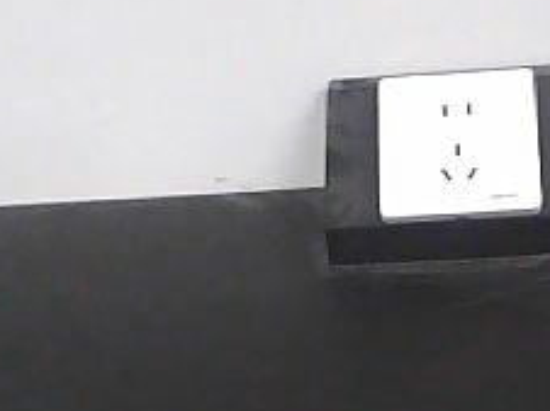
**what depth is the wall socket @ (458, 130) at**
65.3 cm.

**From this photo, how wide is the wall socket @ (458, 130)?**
8.7 cm.

